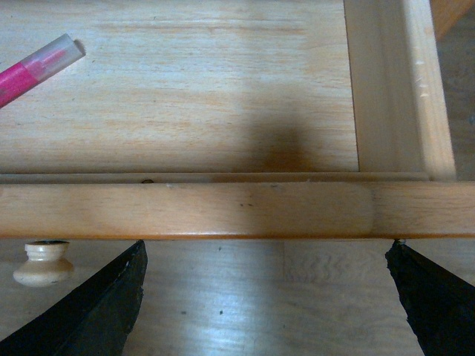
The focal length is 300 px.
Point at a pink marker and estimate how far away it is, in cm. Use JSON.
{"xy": [33, 67], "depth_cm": 20.2}
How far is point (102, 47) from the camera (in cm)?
21.0
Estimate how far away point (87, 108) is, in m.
0.20
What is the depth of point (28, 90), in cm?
20.4
